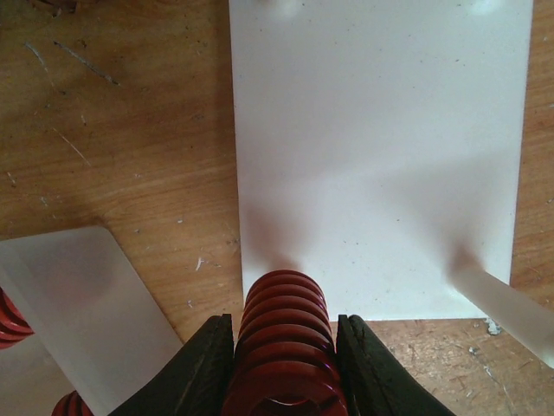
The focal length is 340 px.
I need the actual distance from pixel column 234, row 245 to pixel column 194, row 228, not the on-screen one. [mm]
21
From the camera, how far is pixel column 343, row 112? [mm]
139
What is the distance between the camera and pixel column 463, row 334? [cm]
17.1
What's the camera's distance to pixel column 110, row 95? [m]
0.154
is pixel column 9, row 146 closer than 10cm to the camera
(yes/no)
no
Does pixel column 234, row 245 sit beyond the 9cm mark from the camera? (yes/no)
yes
